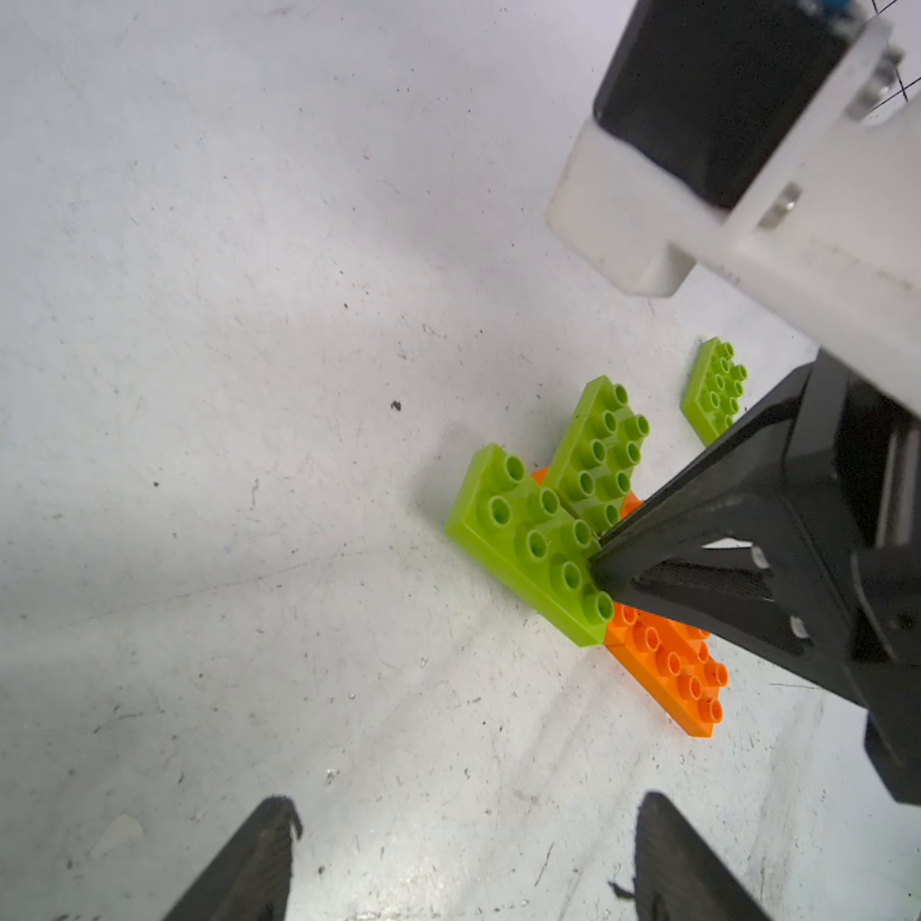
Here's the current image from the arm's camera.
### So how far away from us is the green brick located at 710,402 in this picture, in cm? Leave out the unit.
29.8

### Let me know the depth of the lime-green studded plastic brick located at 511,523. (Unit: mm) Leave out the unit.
172

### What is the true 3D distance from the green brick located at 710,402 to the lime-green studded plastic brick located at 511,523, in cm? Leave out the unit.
18.4

